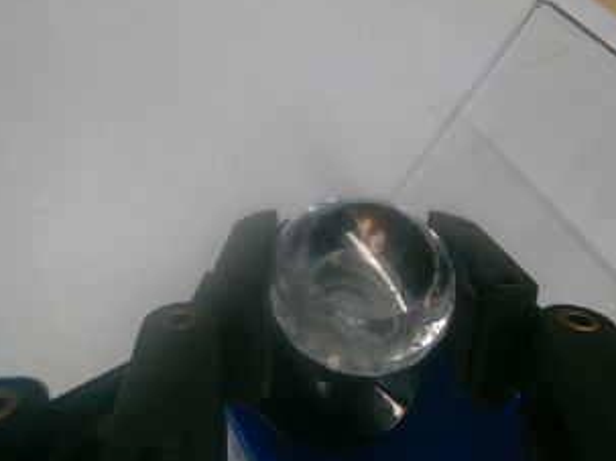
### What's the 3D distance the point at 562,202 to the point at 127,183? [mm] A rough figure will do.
Somewhere around 189 mm.

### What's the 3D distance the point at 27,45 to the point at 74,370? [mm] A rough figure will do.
Somewhere around 170 mm.

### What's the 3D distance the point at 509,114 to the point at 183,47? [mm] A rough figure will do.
Somewhere around 169 mm.

